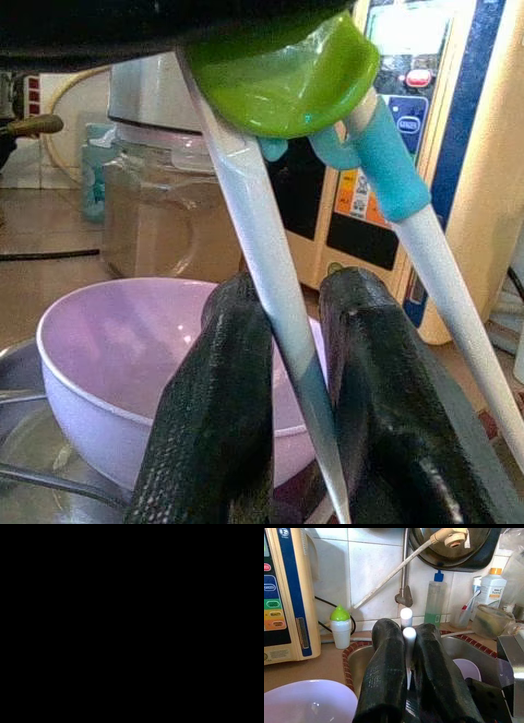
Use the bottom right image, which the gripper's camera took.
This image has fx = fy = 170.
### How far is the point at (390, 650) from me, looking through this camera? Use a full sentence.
Along the camera's viewing axis, the point at (390, 650) is 2.7 in out.

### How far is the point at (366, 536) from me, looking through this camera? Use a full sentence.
Along the camera's viewing axis, the point at (366, 536) is 18.3 in out.

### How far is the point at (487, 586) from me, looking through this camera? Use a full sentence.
Along the camera's viewing axis, the point at (487, 586) is 24.5 in out.

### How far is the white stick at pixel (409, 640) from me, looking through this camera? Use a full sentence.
Along the camera's viewing axis, the white stick at pixel (409, 640) is 3.5 in out.

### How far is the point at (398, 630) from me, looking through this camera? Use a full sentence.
Along the camera's viewing axis, the point at (398, 630) is 3.5 in out.

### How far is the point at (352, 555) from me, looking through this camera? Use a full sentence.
Along the camera's viewing axis, the point at (352, 555) is 18.6 in out.

